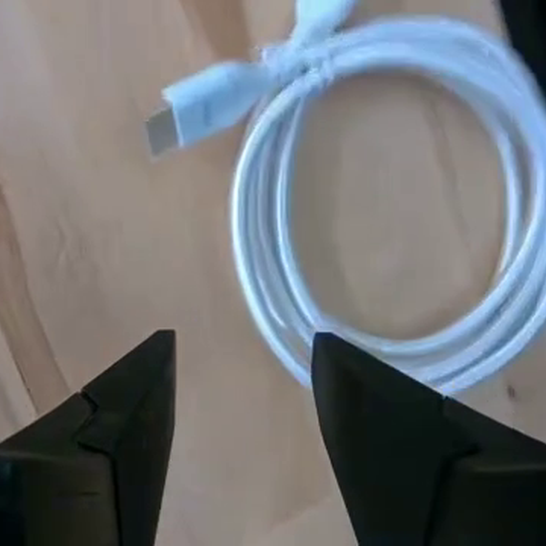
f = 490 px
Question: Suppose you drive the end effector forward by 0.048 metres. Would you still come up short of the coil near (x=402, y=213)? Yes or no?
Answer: Yes.

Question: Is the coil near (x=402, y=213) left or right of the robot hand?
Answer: Right.

